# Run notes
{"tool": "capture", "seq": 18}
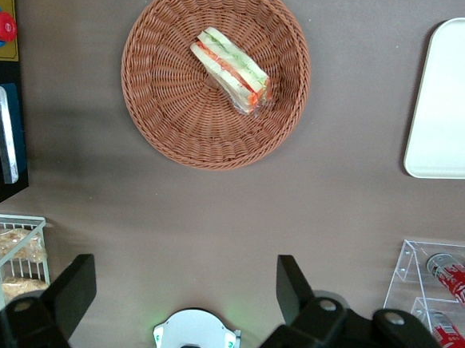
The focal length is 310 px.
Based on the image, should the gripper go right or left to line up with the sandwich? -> Right.
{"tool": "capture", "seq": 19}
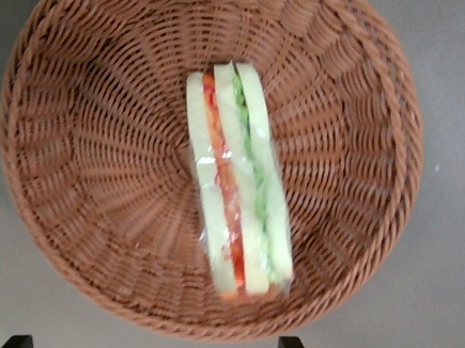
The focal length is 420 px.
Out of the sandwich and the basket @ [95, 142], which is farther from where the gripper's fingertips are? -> The basket.
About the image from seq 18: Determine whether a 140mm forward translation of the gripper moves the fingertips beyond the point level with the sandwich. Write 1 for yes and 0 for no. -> 0
